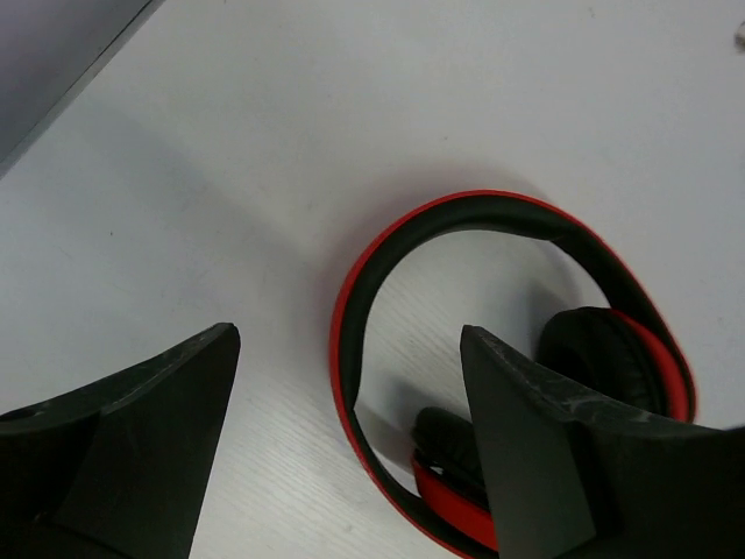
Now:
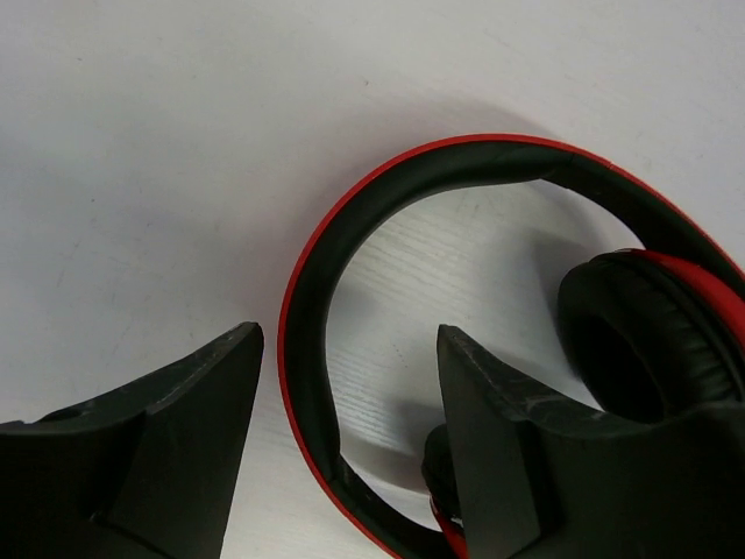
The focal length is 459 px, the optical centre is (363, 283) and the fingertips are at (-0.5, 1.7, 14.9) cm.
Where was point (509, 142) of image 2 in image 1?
[534, 204]
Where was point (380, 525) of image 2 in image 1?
[376, 470]
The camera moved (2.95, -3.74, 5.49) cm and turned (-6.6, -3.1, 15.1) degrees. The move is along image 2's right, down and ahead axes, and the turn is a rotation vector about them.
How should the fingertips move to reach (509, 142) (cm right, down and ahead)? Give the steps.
In image 1: (534, 204)
Lens distortion: small
With the camera's turn undone = (534, 204) rotated by (6.6, 3.1, -15.1) degrees = (533, 98)
Shift in y = 98 - 142 = -44 px
Pixels from centre = 98 - 283 = -185 px
Depth = (focal length * move down - pixels from centre * move ahead) / shift = (459 * (-3.74) - (-185) * 5.49) / (-44) = (-1716.66 - (-1015.65)) / (-44) = -701.01 / (-44) = 15.9 cm
Right of the camera = (x - centre x) * depth / focal length = (509 - 363) * 15.9 / 459 = 5.1 cm
Down from the camera = (y - centre y) * depth / focal length = (142 - 283) * 15.9 / 459 = -4.9 cm
Offset = (right, down, depth) - fingertips = (5.1, -4.9, 15.9) - (-0.5, 1.7, 14.9) = (5.6, -6.6, 1.0) cm
Is that point where the fingertips would close? no
